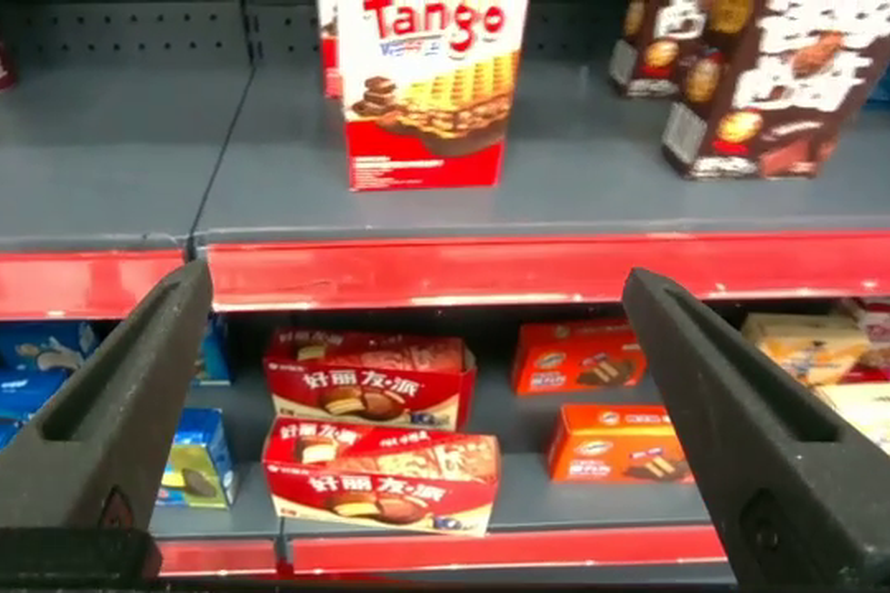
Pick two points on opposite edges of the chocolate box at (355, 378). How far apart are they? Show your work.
Real size ≈ 24.6 cm
Opposite edges: (266, 373), (474, 385)
Size in the image = sqrt((474 - 266)^2 + (385 - 373)^2) = 208 px
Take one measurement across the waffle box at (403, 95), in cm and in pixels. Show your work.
Real size ≈ 10.6 cm
Opposite edges: (341, 95), (513, 95)
Size in the image = 513 - 341 = 172 px
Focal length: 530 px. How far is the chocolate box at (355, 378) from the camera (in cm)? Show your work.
Distance = focal length * real size / size in the image = 530 * 24.6 / 208 = 62.7 cm
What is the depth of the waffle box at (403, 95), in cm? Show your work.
Distance = focal length * real size / size in the image = 530 * 10.6 / 172 = 32.7 cm
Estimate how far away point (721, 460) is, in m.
0.089
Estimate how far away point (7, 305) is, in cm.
31.8
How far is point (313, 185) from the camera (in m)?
0.359
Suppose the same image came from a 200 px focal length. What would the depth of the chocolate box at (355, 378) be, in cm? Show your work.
Distance = focal length * real size / size in the image = 200 * 24.6 / 208 = 23.7 cm
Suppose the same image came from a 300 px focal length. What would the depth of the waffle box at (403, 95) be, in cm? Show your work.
Distance = focal length * real size / size in the image = 300 * 10.6 / 172 = 18.5 cm
